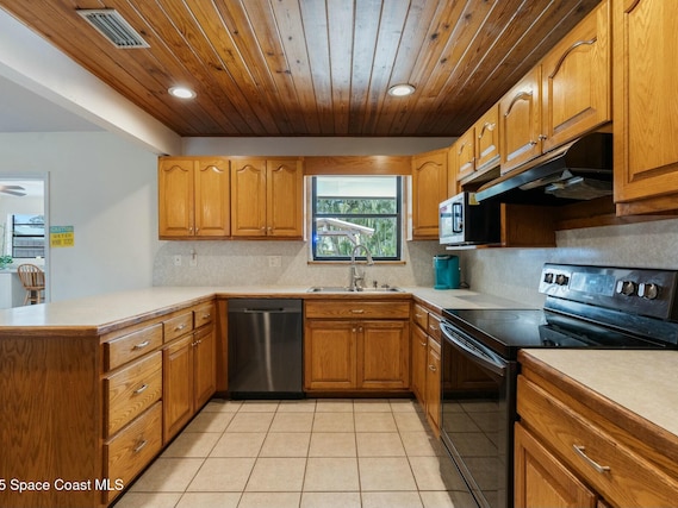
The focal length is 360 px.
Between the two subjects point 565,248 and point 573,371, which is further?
point 565,248

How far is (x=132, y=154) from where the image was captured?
3551mm

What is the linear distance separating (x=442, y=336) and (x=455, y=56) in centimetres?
161

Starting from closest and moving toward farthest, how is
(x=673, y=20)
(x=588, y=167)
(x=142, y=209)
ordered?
(x=673, y=20)
(x=588, y=167)
(x=142, y=209)

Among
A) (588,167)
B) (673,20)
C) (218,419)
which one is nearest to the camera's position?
(673,20)

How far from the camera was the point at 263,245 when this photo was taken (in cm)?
354

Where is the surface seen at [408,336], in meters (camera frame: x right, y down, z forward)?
(0.56, 0.67, 2.90)

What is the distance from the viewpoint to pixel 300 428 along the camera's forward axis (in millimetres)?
2455

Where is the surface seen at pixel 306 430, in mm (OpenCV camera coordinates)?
(-216, 1196, 2435)

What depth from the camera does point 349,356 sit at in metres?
2.91

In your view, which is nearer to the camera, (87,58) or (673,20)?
(673,20)

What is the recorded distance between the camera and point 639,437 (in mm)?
689

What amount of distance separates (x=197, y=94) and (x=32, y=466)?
2.33m

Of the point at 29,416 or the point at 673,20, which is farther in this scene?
the point at 29,416

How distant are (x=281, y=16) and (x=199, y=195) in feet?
6.25

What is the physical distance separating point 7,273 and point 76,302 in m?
5.74

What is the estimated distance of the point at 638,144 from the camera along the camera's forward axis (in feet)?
3.49

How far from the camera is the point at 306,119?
309 centimetres

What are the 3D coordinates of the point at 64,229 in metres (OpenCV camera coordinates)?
(-2.71, -0.25, 3.57)

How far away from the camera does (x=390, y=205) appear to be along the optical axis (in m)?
3.65

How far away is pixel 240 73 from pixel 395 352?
2.32 meters

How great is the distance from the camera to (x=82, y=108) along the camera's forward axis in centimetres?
223

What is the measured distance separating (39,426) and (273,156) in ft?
8.09
